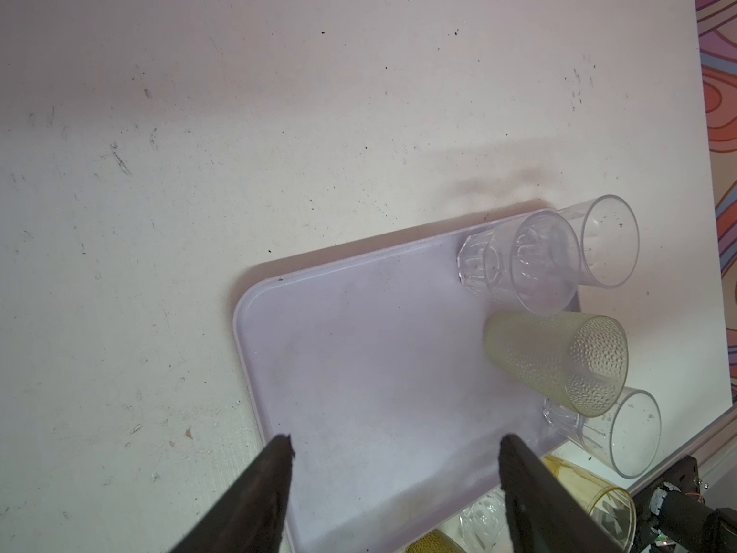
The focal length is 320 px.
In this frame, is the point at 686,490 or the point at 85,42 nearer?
the point at 85,42

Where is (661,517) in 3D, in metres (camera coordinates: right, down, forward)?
(0.420, 0.323, 0.425)

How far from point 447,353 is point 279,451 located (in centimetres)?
27.0

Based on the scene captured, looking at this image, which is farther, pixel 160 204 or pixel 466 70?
pixel 466 70

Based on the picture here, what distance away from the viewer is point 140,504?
0.257 m

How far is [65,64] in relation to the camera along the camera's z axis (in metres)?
0.237

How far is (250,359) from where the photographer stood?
27.5cm

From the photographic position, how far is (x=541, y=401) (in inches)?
14.97

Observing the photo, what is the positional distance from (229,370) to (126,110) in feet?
0.643

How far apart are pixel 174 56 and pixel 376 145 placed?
168 mm

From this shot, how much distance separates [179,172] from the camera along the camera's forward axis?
25.9 cm

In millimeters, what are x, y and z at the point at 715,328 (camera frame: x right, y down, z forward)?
(600, 85, 503)

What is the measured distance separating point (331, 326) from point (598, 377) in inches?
9.21

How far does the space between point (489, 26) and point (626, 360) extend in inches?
13.86

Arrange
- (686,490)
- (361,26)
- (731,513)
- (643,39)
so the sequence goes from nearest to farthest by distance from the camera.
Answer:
(361,26), (731,513), (643,39), (686,490)

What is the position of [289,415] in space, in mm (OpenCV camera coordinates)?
(-67, 112, 285)

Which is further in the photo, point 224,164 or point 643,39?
point 643,39

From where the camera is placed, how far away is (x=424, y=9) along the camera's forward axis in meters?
0.318

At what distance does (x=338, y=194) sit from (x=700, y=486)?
732mm

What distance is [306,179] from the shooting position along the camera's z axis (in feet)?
0.942

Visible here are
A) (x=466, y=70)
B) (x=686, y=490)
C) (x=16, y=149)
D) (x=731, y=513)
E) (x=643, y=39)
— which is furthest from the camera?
(x=686, y=490)

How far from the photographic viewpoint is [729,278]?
537 millimetres

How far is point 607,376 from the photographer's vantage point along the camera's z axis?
0.849 feet
